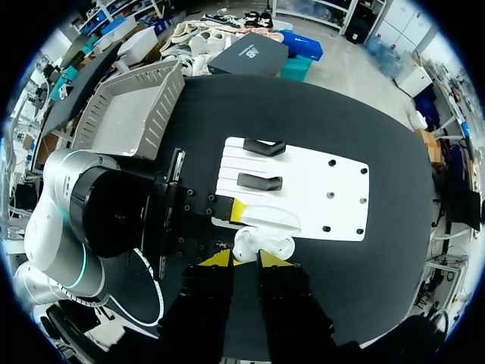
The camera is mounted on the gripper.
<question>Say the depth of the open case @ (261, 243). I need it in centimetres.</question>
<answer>11.0 centimetres</answer>
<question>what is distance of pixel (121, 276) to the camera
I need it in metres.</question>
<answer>0.268 metres</answer>
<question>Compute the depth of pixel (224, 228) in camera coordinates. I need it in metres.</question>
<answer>0.271 metres</answer>
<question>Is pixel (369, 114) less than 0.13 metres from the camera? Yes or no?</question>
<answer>no</answer>
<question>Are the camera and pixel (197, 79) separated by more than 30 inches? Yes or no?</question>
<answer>no</answer>
